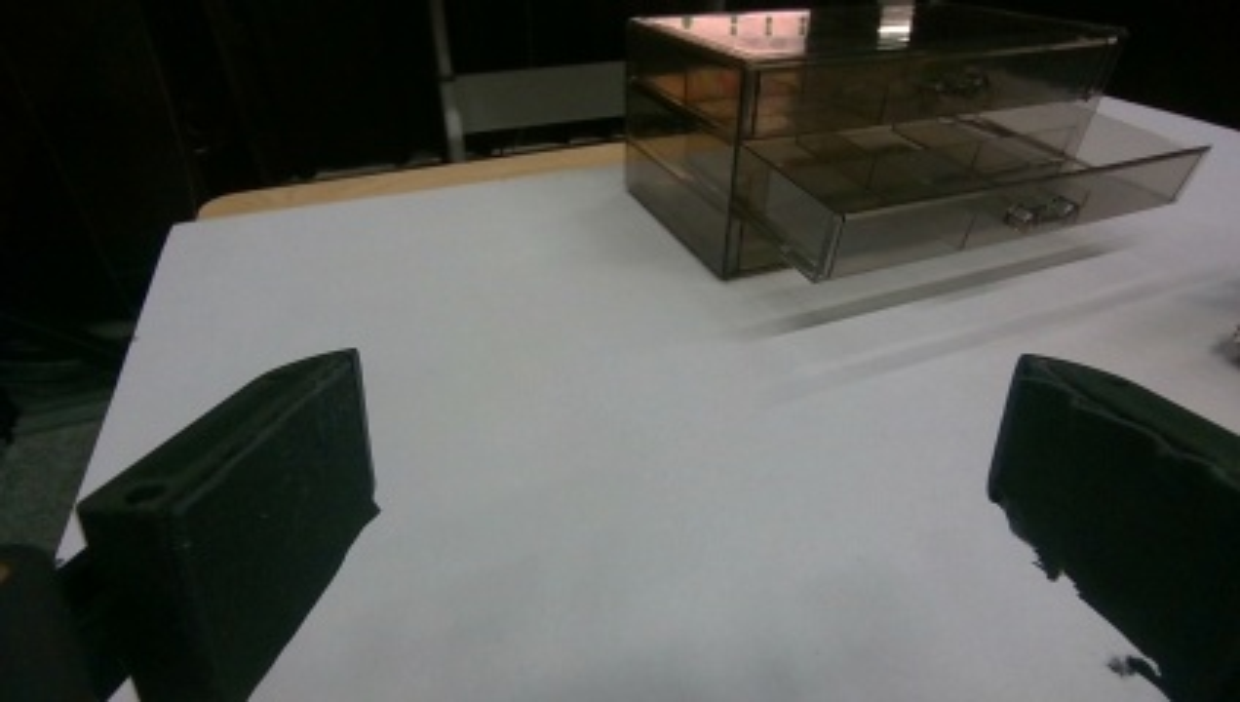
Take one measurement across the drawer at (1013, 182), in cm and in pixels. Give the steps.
True span ≈ 22.4 cm
Endpoints: (743, 215), (1196, 160)
Span in pixels = √((1196 − 743)² + (215 − 160)²) = 456 px
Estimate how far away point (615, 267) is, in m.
0.337
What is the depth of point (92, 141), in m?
1.166
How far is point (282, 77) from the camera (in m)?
1.593
